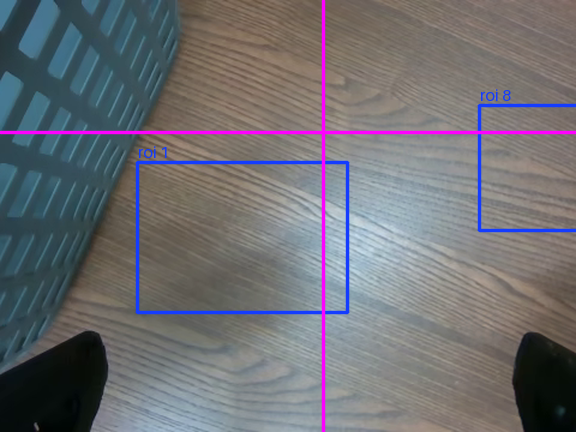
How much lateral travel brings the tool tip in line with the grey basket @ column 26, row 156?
left by 13.8cm
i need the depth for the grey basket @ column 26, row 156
19.3cm
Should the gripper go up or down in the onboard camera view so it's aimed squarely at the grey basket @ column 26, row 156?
up
